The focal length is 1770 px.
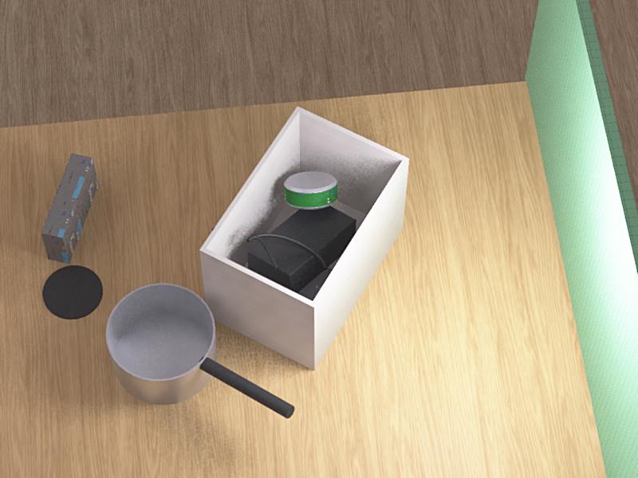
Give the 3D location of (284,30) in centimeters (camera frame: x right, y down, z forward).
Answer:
(-8.2, -49.0, 416.1)

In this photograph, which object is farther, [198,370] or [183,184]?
[183,184]

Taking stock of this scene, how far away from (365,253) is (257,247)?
17.1 cm

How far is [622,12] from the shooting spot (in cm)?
419.0

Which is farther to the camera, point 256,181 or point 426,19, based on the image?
point 426,19

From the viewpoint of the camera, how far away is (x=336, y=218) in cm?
282.3

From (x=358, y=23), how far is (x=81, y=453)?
1715mm

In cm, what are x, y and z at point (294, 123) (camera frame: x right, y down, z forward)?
(-3.9, -18.3, 281.1)

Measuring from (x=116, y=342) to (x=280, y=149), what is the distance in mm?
405

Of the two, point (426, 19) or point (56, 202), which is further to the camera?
point (426, 19)

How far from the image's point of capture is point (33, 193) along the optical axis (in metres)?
2.983

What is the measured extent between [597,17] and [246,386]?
6.034ft

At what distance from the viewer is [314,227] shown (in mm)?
2808

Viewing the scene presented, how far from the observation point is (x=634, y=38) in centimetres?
415.3

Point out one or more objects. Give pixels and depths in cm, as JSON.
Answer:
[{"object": "coaster", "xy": [72, 292], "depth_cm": 288.6}]

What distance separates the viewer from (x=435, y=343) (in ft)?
9.340

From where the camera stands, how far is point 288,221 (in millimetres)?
2818

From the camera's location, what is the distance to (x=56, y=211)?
9.393 feet
